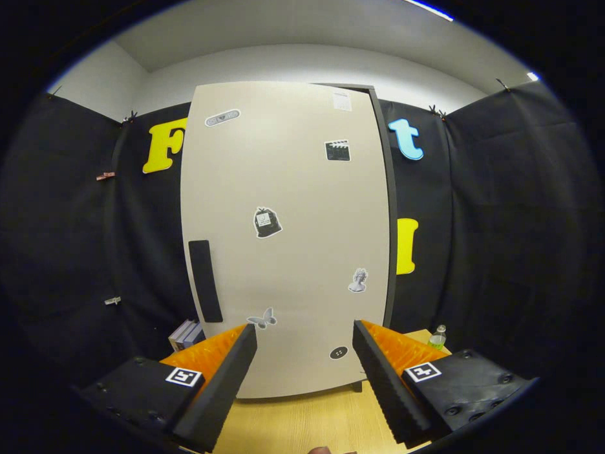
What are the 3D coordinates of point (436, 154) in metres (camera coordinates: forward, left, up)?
(0.892, -0.701, 0.443)

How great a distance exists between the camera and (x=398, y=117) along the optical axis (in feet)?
2.934

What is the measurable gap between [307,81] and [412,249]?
1.186m

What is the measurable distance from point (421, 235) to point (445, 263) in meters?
0.246

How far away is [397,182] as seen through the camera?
919 millimetres

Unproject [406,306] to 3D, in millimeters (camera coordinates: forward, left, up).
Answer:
(953, -556, -479)

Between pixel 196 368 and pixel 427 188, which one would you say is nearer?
pixel 196 368

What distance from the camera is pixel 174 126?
2.701ft

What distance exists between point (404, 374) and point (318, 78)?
1367 millimetres

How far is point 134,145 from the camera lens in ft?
2.608

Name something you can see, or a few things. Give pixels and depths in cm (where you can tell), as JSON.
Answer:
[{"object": "little green bottle", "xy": [437, 337], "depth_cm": 52.5}, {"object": "wooden tabletop", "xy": [297, 422]}]

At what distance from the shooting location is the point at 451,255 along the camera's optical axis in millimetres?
916

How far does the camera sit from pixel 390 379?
0.067 metres

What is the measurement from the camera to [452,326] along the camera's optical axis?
84.6 cm

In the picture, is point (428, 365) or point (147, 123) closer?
point (428, 365)

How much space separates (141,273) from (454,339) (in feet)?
5.629

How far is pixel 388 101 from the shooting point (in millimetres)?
886
